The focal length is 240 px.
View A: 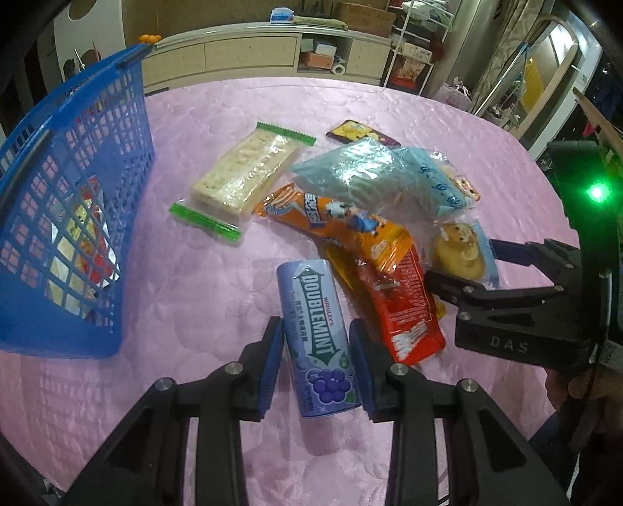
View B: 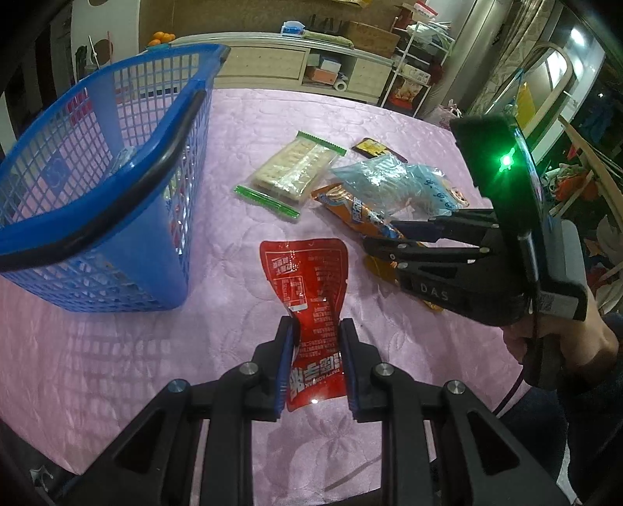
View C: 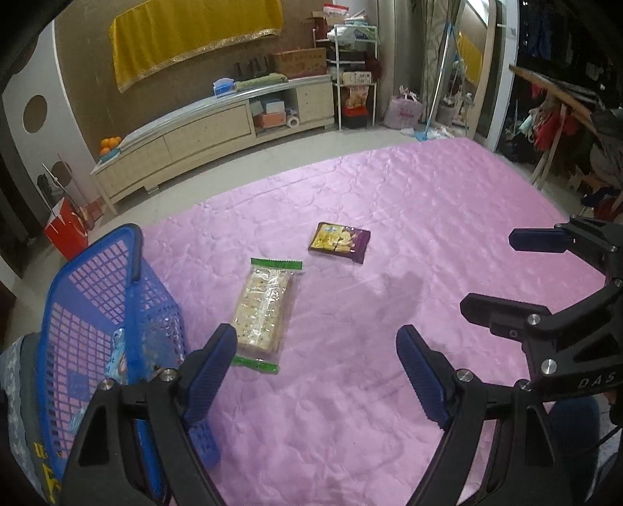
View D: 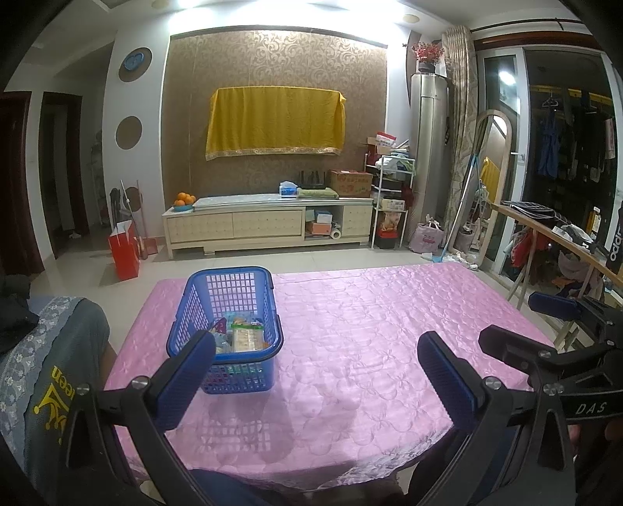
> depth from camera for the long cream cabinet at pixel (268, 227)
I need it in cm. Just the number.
170.6
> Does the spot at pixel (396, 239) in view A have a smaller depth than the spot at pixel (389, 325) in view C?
yes
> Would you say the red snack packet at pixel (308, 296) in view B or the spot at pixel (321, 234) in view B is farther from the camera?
spot at pixel (321, 234) in view B
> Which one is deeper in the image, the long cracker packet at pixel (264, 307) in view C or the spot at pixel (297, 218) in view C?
spot at pixel (297, 218) in view C
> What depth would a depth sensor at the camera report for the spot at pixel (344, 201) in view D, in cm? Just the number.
176.3
